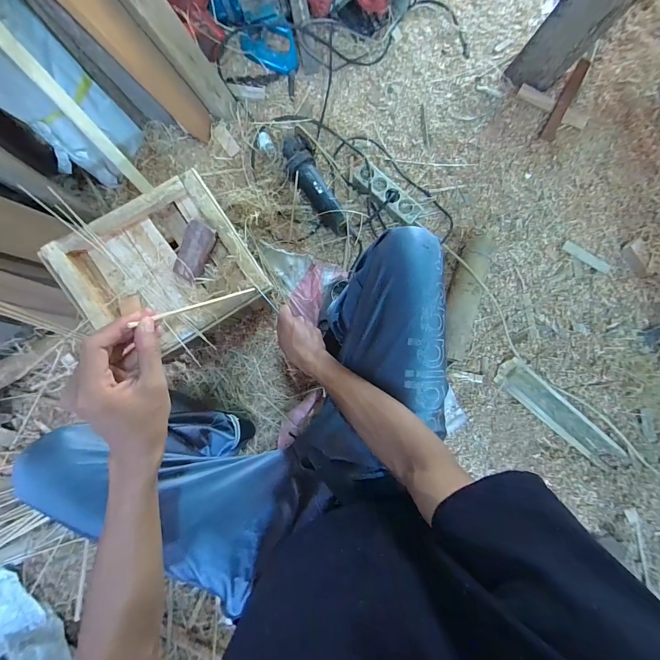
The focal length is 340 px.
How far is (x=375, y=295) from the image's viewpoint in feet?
1.60

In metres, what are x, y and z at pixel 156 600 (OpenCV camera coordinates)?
(-0.170, 0.265, 0.331)

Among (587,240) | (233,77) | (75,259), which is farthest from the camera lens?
(587,240)

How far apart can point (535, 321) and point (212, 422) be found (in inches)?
34.33

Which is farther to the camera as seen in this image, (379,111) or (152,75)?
(379,111)

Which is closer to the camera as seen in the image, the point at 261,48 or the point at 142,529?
the point at 142,529

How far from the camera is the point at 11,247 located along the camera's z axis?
2.195 feet

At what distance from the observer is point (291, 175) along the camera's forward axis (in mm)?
853

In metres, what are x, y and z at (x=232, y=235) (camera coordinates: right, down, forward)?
(-0.171, -0.167, 0.597)

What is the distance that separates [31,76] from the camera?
0.58 m

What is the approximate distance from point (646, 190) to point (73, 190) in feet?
5.04

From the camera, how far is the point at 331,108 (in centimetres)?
91.9

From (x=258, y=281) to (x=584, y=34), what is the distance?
90.5 centimetres

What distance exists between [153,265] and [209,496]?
0.41 m

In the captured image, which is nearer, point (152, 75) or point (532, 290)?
point (152, 75)

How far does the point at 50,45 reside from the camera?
0.64 m

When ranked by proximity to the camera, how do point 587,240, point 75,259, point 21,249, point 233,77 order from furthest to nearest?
1. point 587,240
2. point 233,77
3. point 21,249
4. point 75,259

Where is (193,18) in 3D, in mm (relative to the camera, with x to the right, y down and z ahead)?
(-326, -740, 804)

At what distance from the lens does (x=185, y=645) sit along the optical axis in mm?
833

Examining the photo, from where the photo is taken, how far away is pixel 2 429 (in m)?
0.82

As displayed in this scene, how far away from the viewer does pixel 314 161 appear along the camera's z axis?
0.90m

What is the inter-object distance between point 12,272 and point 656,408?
1591 mm

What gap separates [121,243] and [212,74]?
0.49m
